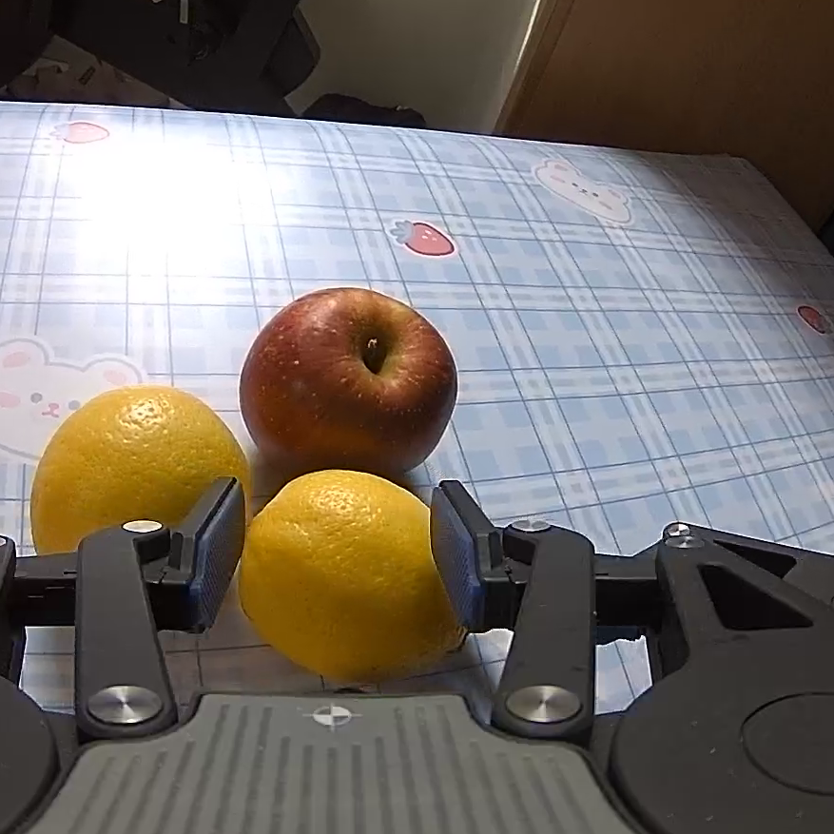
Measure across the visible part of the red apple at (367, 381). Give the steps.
Actual size ≈ 6.5 cm
Endpoints: (242, 370), (456, 389)
Size in pixels = √((456 - 242)² + (389 - 370)²) = 215 px
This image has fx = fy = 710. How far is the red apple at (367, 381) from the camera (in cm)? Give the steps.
Distance from the camera = focal length · actual size / size in pixels = 710 · 6.5 / 215 = 21.5 cm
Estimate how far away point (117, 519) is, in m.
0.164
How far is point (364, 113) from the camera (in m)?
1.210
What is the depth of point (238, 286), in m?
0.292
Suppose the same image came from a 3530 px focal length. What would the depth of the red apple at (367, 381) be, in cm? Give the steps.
Distance from the camera = focal length · actual size / size in pixels = 3530 · 6.5 / 215 = 106.7 cm
